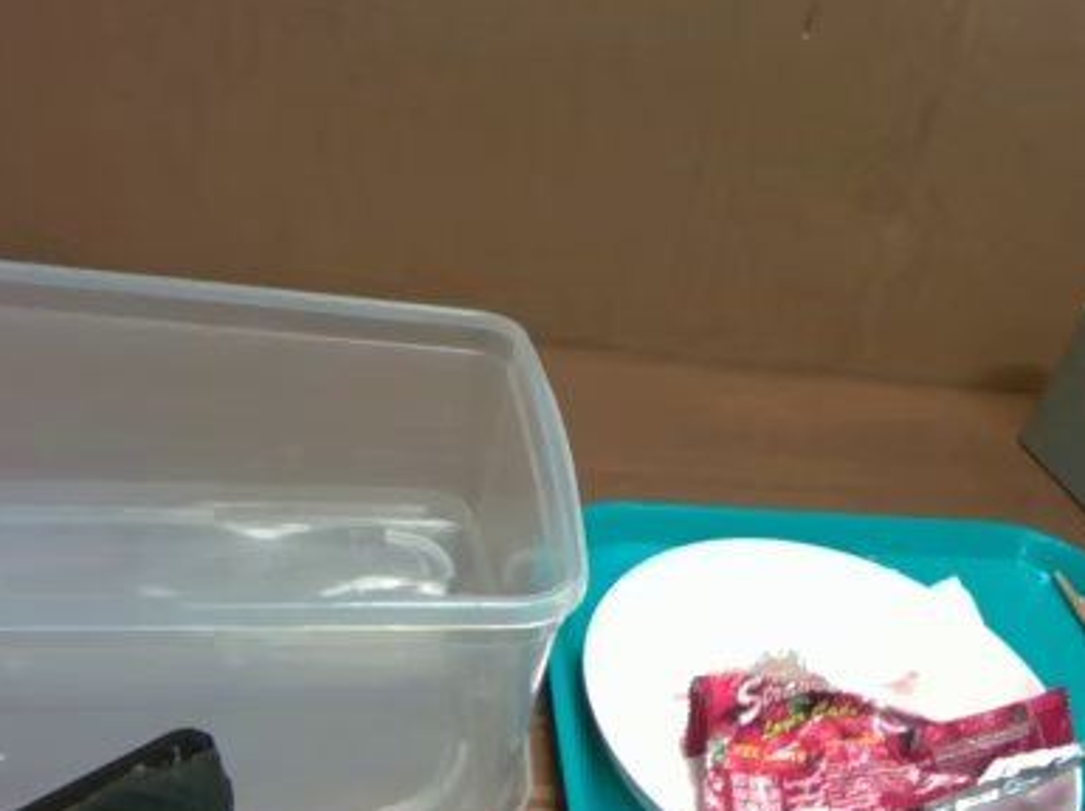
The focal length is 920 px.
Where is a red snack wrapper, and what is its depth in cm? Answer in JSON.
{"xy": [829, 767], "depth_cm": 31.0}
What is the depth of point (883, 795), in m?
0.304
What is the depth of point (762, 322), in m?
0.642
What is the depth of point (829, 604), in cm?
40.6
